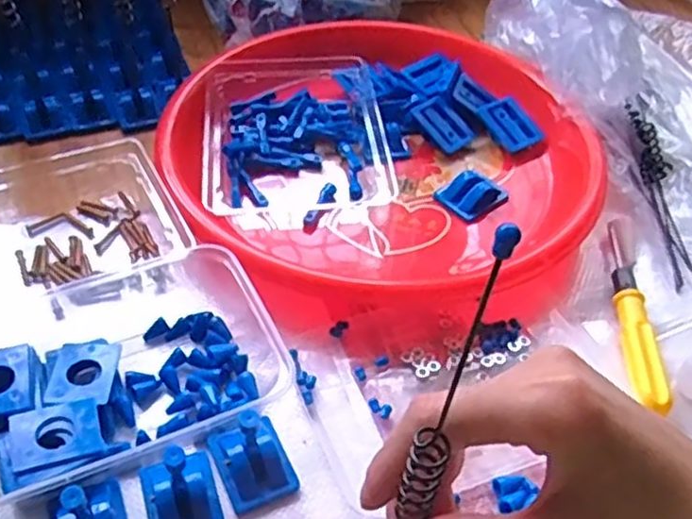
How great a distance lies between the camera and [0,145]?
53.9cm

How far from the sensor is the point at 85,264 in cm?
45.4

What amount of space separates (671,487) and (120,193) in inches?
15.13

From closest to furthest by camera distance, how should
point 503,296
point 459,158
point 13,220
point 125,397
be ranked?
point 125,397
point 503,296
point 13,220
point 459,158

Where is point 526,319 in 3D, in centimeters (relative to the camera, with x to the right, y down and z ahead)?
(10.6, 3.5, 43.1)

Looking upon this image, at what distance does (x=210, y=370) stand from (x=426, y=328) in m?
0.126

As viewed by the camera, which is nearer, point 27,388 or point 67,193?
point 27,388

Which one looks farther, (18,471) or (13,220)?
(13,220)

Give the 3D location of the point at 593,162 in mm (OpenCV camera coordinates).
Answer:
(167, -66, 500)

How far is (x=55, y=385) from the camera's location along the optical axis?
1.195ft

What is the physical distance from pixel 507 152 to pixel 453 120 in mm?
47

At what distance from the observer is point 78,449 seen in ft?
1.115

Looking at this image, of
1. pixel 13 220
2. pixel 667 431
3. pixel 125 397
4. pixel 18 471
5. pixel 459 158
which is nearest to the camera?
pixel 667 431

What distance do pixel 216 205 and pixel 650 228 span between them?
28.8 centimetres

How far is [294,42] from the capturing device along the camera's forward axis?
576 millimetres

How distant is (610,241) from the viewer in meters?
0.489

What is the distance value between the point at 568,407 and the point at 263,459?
17.1cm

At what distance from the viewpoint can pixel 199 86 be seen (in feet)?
1.768

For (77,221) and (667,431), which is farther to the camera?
(77,221)

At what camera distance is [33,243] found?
1.512ft

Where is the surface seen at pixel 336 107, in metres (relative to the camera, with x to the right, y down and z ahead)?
(-0.007, -0.119, 0.566)

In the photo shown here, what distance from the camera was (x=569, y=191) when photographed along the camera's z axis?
493mm

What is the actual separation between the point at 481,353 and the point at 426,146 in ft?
0.625
